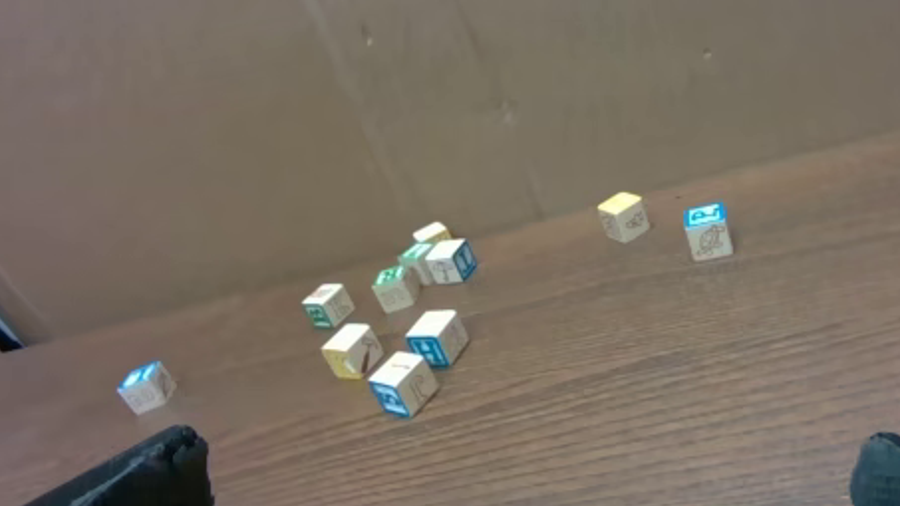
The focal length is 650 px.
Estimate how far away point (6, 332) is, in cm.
93.9
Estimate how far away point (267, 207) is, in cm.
72.5
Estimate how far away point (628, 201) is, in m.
0.55
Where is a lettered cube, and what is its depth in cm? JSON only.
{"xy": [404, 381], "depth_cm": 43.1}
